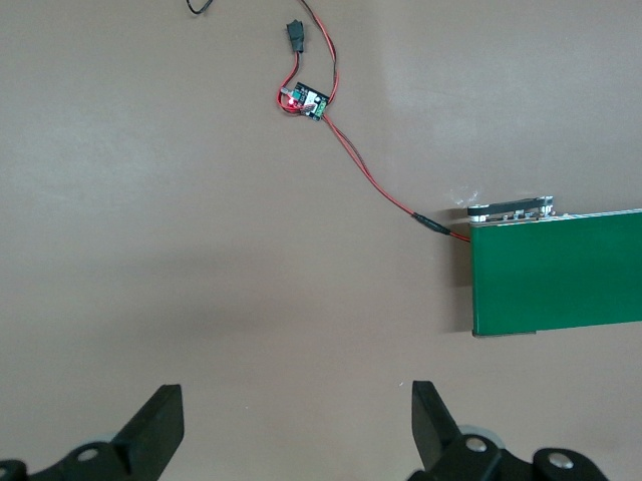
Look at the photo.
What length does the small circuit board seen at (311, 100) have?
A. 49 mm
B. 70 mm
A.
